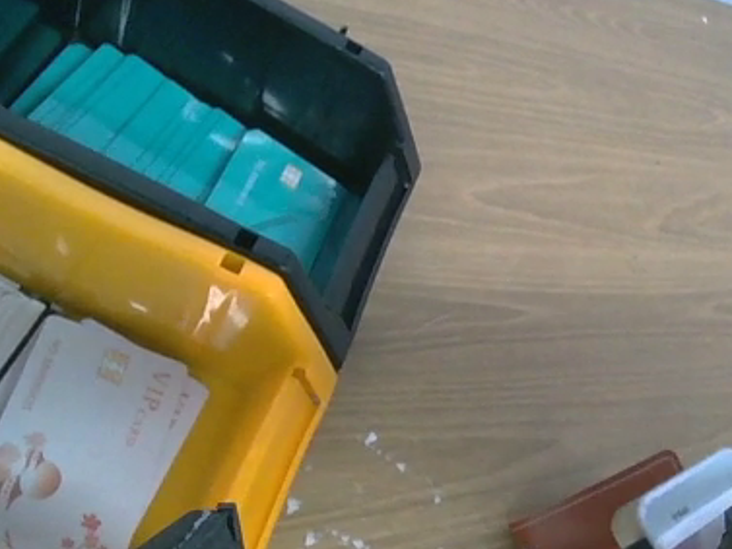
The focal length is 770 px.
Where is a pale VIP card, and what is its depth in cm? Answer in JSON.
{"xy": [61, 491], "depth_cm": 25.6}
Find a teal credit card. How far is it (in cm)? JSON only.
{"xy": [268, 191], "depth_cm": 34.9}
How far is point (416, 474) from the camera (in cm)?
33.9
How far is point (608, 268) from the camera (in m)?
0.455
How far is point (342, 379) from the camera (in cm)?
34.2
